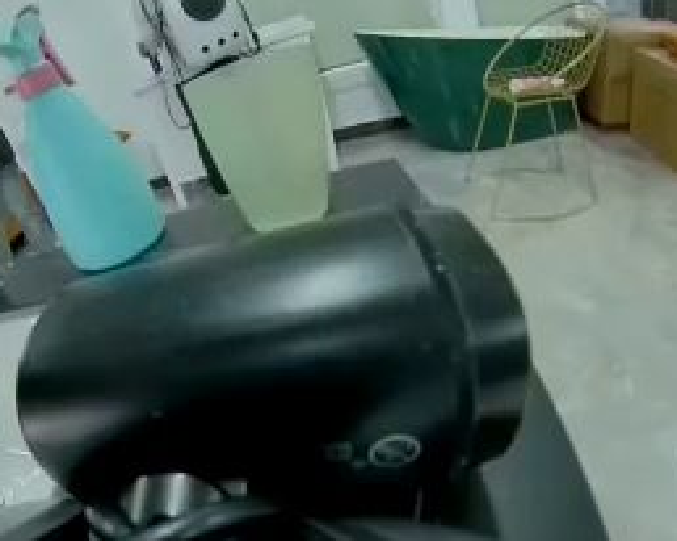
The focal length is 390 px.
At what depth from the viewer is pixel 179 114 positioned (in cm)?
190.1

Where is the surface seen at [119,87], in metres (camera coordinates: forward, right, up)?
(2.265, -1.368, 1.282)

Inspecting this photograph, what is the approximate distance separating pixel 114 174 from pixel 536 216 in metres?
1.710

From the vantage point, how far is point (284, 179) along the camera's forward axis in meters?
0.240

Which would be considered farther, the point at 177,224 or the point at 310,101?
the point at 177,224

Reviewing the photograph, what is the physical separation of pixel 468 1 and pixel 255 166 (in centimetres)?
265.9

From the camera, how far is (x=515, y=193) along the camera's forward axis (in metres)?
1.804

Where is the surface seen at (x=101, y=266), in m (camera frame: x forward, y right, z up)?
(0.249, -0.168, 0.006)

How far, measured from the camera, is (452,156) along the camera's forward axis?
2153 millimetres

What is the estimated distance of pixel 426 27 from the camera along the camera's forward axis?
2.431 meters

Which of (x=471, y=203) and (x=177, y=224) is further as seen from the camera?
(x=471, y=203)

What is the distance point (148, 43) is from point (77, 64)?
1025 mm

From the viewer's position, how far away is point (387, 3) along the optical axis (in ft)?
7.617

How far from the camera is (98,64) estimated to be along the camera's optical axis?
7.061 ft

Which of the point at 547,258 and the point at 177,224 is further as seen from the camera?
the point at 547,258

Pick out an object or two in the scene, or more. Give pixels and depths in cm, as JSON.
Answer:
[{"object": "bottle", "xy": [72, 182], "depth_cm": 21.4}]

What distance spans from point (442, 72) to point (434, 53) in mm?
96

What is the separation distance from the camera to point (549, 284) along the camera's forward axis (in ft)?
4.425
